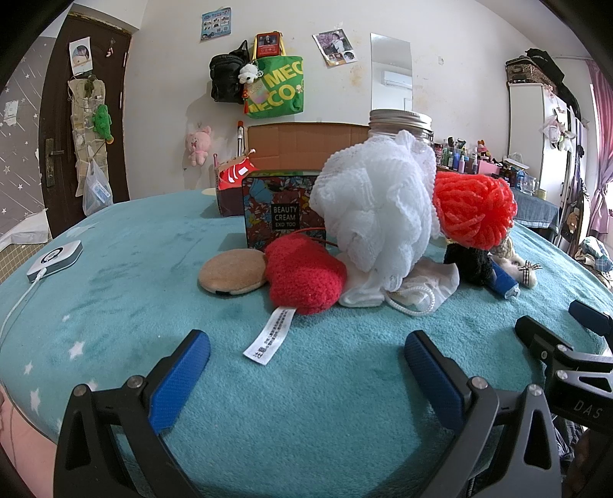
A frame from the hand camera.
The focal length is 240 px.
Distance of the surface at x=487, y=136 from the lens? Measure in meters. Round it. 1.25 m
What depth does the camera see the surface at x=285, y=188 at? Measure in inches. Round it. 7 in
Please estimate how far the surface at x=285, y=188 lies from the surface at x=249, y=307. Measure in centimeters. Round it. 9 cm
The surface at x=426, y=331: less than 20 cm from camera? yes
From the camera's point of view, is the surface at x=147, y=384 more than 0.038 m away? yes
